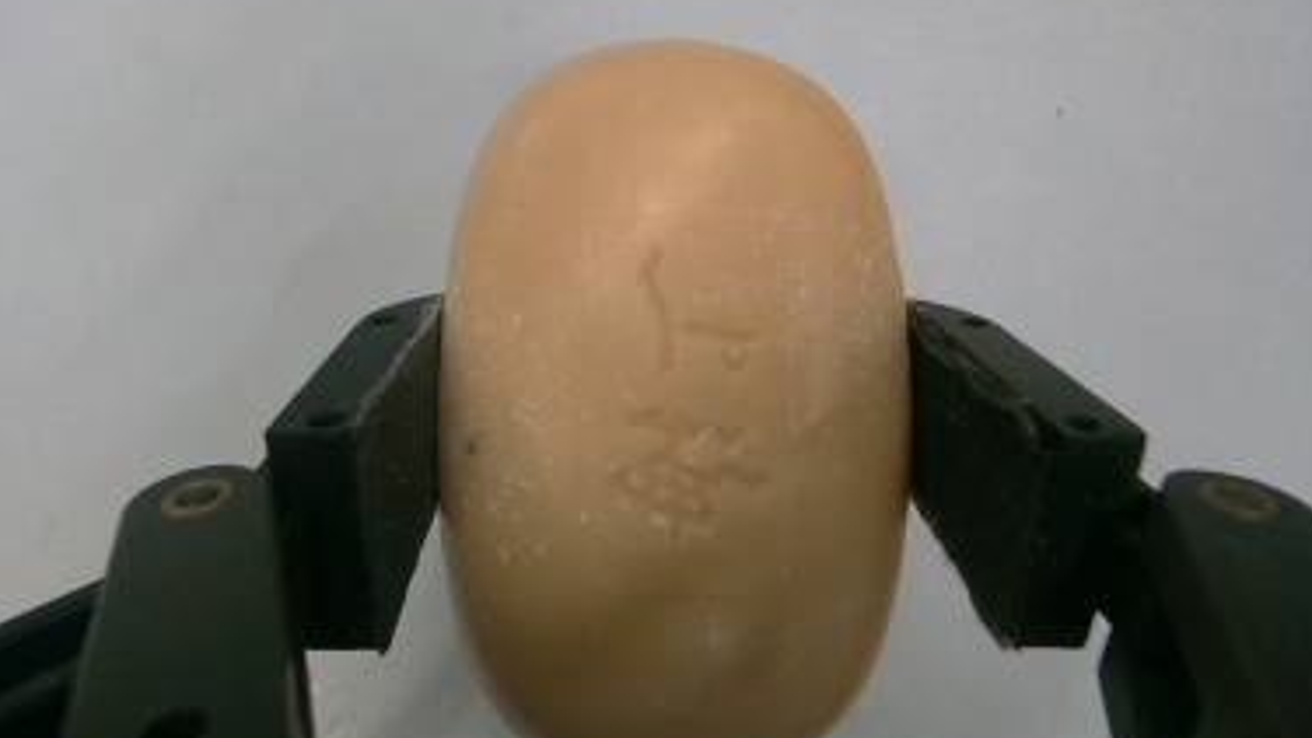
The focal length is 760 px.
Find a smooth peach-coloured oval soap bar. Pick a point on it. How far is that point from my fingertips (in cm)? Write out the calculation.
Where the fingertips would meet: pixel (656, 338), depth ≈ 10.8 cm
Smooth peach-coloured oval soap bar: pixel (676, 400), depth ≈ 8.3 cm
Ahead = object depth - fingertip depth = 8.3 - 10.8 = -2.5 cm
Right of the fingertips ≈ 0.1 cm
Down from the fingertips ≈ 0.8 cm
Straight-line distance = √(ahead² + right² + down²) = √((-2.5)² + 0.1² + 0.8²) = 2.6 cm
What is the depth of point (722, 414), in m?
0.083
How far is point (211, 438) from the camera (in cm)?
14.8
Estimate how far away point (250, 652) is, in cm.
5.4
